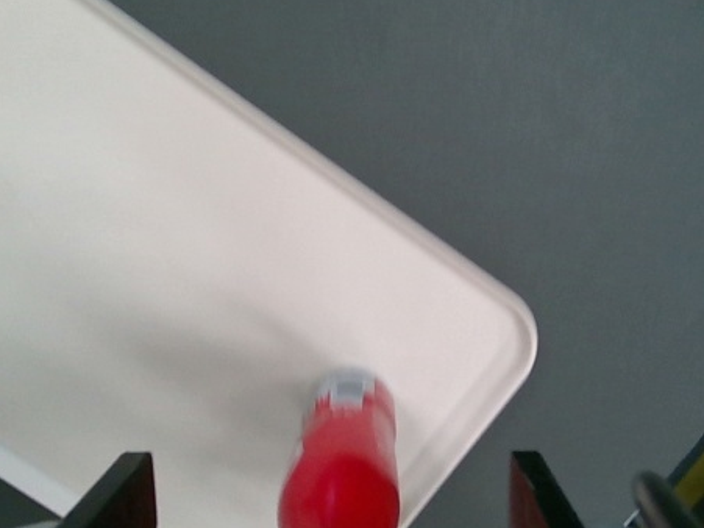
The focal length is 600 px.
> The cream tray seen at (x=91, y=286): how much farther than the slim red coke bottle seen at (x=342, y=502), in centimeters?
11.1cm.
> What depth would a depth sensor at the camera report for the spot at (x=203, y=39), in centimeters?
32.0cm.
> Between the slim red coke bottle seen at (x=342, y=502) and the spot at (x=586, y=495), how far is it, in centimeters?
19.7cm.
> Tell me the distance from the viewpoint to the spot at (x=336, y=144). (in centimeters)
32.7cm.
> Please compute the straight-line distance between the cream tray seen at (x=91, y=286) and the spot at (x=539, y=196). (in centimeters)
25.5cm.
> Please tell me the depth of the spot at (x=108, y=246) as seen from the camera. (in centimeters)
33.7cm.
> Measure the straight-line distance from the spot at (x=295, y=181) to the spot at (x=203, y=39). (in centimeters)
9.0cm.
> Tell me how far it is between the spot at (x=108, y=246) and the spot at (x=336, y=144). (in centimeters)
13.9cm.
